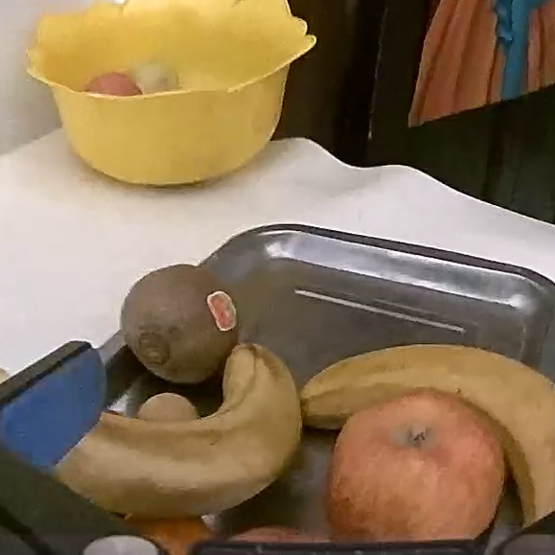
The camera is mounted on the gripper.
Rotate the picture so its right edge becomes the top. Is the red apple now above or below the kiwi?
[1] above
[2] below
Answer: 1
Which side of the image centre is crowded by the red apple, left or right?
[1] right
[2] left
Answer: 1
